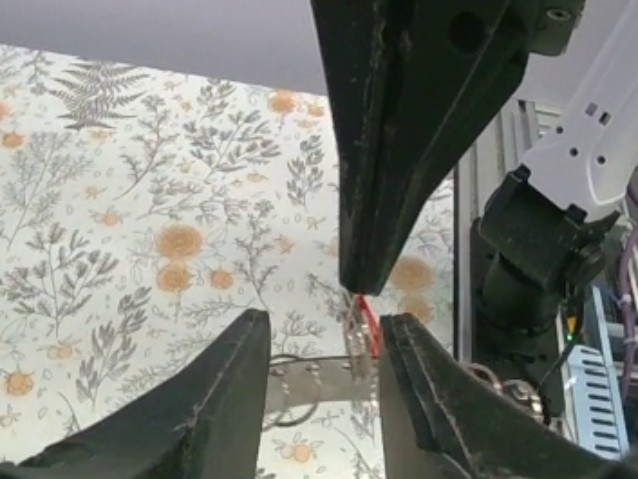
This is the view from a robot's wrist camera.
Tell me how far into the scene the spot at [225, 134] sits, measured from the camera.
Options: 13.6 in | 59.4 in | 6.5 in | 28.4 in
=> 28.4 in
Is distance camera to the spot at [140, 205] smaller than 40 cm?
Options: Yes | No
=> No
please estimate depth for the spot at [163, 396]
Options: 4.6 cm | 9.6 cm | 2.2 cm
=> 9.6 cm
